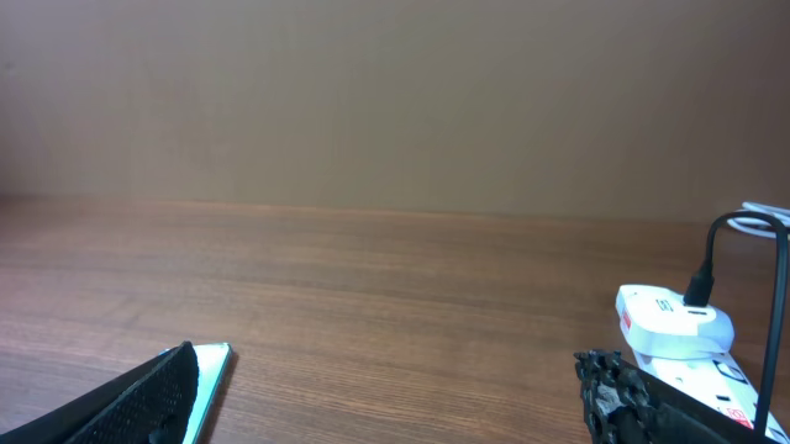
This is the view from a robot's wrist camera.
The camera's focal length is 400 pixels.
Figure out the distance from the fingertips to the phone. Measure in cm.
31.5 centimetres
